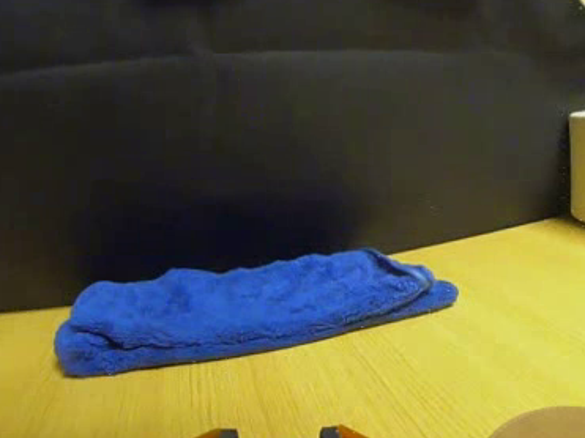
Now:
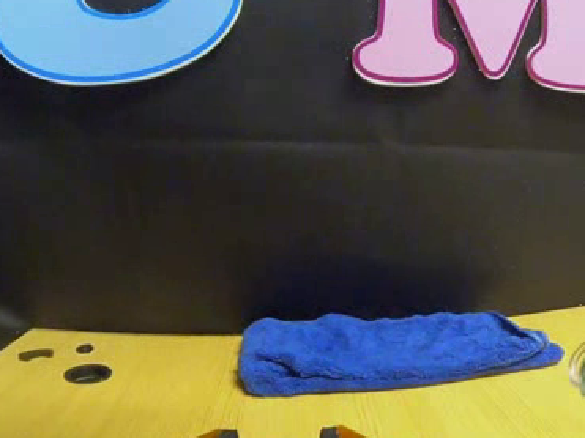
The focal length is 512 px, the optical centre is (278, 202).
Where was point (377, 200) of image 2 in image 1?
[197, 126]
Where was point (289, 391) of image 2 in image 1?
[111, 368]
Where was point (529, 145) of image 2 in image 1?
[380, 46]
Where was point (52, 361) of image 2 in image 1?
out of view
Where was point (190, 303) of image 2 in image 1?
[10, 275]
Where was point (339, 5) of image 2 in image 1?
out of view
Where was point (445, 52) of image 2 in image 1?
out of view
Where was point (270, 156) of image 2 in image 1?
[60, 87]
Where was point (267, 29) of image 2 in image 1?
out of view
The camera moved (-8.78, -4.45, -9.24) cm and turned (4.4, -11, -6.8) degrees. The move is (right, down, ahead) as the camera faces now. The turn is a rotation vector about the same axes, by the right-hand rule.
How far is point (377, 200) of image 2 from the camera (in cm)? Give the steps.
In image 1: (197, 126)
Lens distortion: too large to triangulate
Estimated depth ≈ 56.7 cm
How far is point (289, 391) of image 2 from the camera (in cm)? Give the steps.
In image 1: (111, 368)
Lens distortion: too large to triangulate
Estimated depth ≈ 47.2 cm
